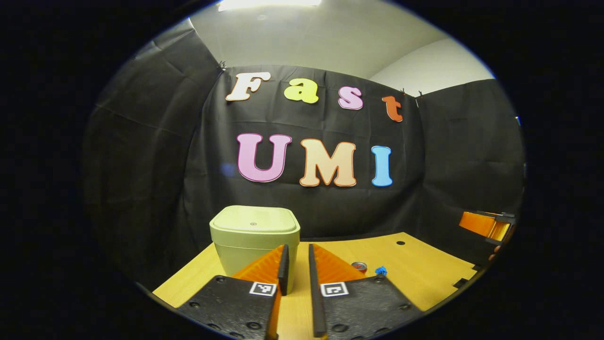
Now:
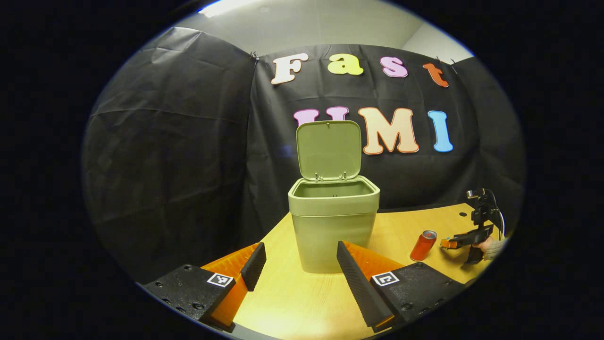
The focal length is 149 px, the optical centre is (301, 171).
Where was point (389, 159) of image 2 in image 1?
[324, 191]
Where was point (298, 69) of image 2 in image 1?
[256, 88]
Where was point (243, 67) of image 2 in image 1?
[206, 77]
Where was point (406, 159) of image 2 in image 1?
[342, 192]
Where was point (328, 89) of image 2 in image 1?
[277, 115]
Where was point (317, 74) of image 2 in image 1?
[271, 97]
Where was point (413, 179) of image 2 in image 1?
[348, 210]
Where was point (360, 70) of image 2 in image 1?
[315, 98]
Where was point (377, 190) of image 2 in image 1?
[298, 227]
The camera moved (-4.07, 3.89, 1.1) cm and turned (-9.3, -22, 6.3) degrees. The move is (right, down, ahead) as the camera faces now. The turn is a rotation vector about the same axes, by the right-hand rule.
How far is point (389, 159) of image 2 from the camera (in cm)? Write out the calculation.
In image 1: (324, 191)
Lens distortion: too large to triangulate
Depth ≈ 71.6 cm
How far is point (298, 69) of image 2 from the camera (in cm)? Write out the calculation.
In image 1: (256, 88)
Lens distortion: too large to triangulate
Depth ≈ 74.6 cm
